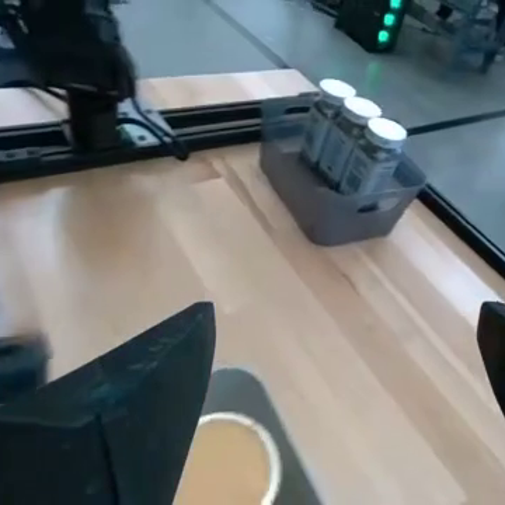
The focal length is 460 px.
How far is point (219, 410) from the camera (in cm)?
31.4
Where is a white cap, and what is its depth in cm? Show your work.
Location: (385, 133)
Endpoints: (368, 127), (405, 140)
Apparent size = √((405 - 368)² + (140 - 127)²) = 39 px
Actual size ≈ 4.4 cm
Depth = focal length · actual size / apparent size = 460 · 4.4 / 39 = 51.9 cm
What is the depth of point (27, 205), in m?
0.469
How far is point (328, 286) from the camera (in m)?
0.489
